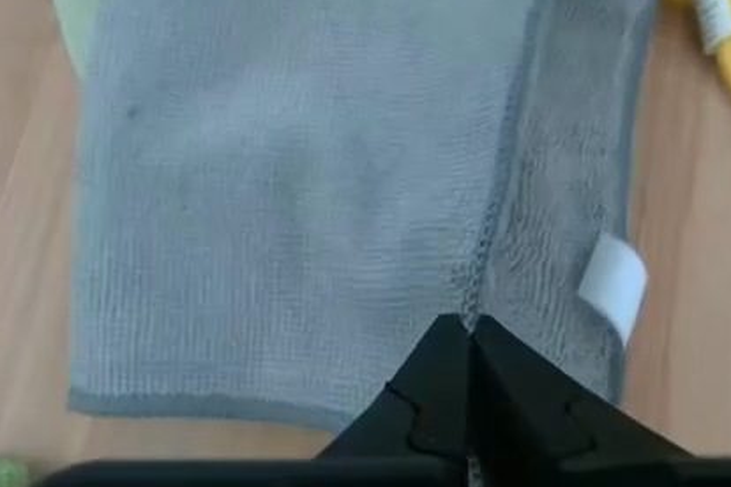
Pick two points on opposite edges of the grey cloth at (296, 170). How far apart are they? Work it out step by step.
True size ≈ 15.1 cm
Edges: (78, 165), (625, 179)
Size in pixels = √((625 - 78)² + (179 - 165)²) = 547 px
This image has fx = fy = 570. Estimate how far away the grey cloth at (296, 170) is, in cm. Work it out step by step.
Depth = focal length · true size / size in pixels = 570 · 15.1 / 547 = 15.7 cm
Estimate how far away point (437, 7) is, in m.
0.16
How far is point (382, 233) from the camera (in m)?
0.15
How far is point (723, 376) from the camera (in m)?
0.17
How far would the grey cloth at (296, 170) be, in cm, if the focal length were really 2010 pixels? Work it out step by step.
Depth = focal length · true size / size in pixels = 2010 · 15.1 / 547 = 55.5 cm
